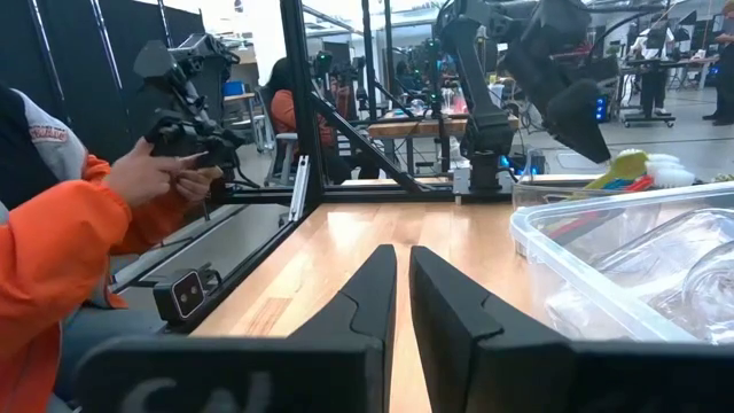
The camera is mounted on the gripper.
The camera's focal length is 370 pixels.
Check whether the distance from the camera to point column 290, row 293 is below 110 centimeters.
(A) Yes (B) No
A
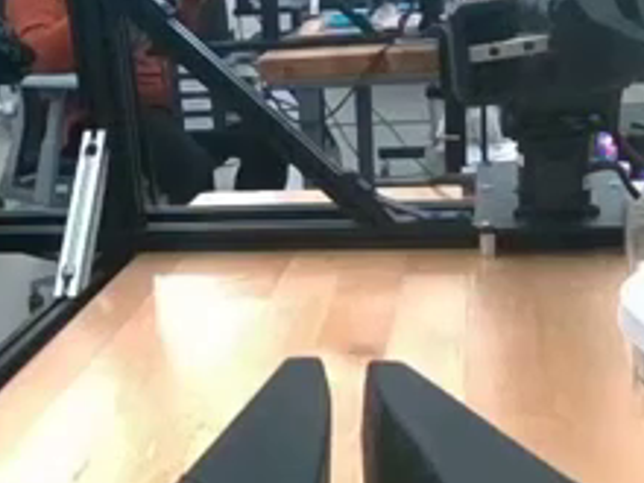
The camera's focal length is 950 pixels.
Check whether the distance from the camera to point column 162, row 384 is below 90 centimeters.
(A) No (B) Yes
B
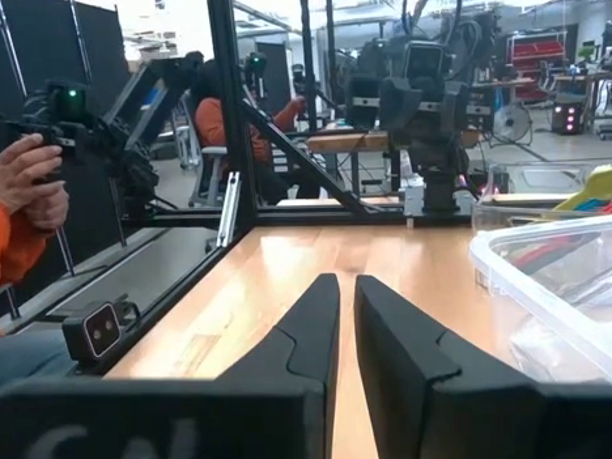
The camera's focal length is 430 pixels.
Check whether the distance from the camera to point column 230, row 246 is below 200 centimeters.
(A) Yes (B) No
A
